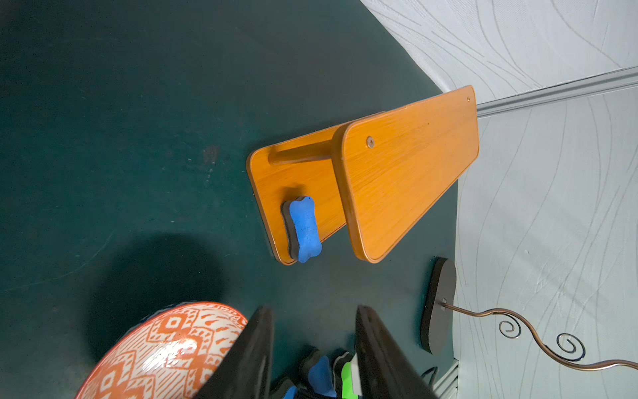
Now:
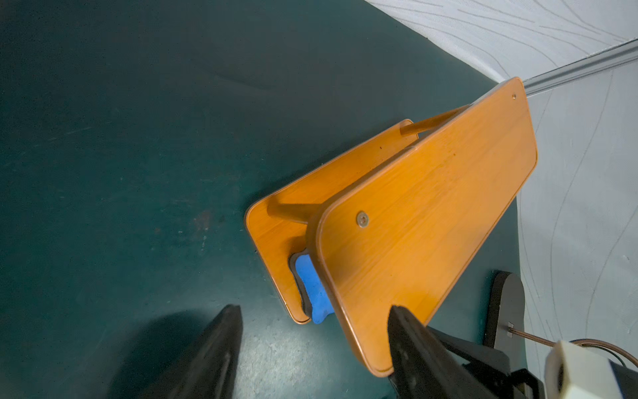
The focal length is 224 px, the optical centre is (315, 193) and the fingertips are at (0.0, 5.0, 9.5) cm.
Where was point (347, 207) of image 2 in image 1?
[362, 129]
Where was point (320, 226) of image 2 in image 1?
[345, 134]
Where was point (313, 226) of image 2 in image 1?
[340, 134]
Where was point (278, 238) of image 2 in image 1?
[274, 185]
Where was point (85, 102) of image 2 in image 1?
[118, 15]
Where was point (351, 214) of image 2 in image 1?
[363, 135]
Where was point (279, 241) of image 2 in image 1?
[275, 188]
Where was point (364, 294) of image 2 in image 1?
[366, 197]
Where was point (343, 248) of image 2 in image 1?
[356, 158]
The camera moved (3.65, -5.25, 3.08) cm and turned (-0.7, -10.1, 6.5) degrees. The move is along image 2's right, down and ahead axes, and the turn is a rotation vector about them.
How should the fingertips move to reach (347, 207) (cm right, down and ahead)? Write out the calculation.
Match in image 1: (362, 129)
Lens distortion: small
Corrected for the turn = (362, 129) rotated by (0.7, 10.1, -6.5) degrees = (397, 115)
Parallax in y = 115 - 207 = -92 px
Pixels from centre = 115 - 193 = -78 px
Depth = (focal length · move down - pixels from centre · move ahead) / parallax = (224 · (-5.25) - (-78) · 3.08) / (-92) = (-1176 - (-240.24)) / (-92) = -935.76 / (-92) = 10.2 cm
Right of the camera = (x - centre x) · depth / focal length = (347 - 315) · 10.2 / 224 = 1.5 cm
Down from the camera = (y - centre y) · depth / focal length = (207 - 193) · 10.2 / 224 = 0.6 cm
From the fingertips = (right, down, depth) - fingertips = (1.5, 0.6, 10.2) - (0.0, 5.0, 9.5) = (1.5, -4.4, 0.7) cm
Is that point where the fingertips would close? no
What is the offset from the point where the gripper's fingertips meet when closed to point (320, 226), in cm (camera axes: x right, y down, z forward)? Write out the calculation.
Match in image 1: (345, 134)
Lens distortion: small
Corrected for the turn = (345, 134) rotated by (0.7, 10.1, -6.5) degrees = (379, 123)
Parallax in y = 123 - 226 = -103 px
Pixels from centre = 123 - 193 = -70 px
Depth = (focal length · move down - pixels from centre · move ahead) / parallax = (224 · (-5.25) - (-70) · 3.08) / (-103) = (-1176 - (-215.6)) / (-103) = -960.4 / (-103) = 9.3 cm
Right of the camera = (x - centre x) · depth / focal length = (320 - 315) · 9.3 / 224 = 0.2 cm
Down from the camera = (y - centre y) · depth / focal length = (226 - 193) · 9.3 / 224 = 1.4 cm
From the fingertips = (right, down, depth) - fingertips = (0.2, 1.4, 9.3) - (0.0, 5.0, 9.5) = (0.2, -3.6, -0.2) cm
Is that point where the fingertips would close? no
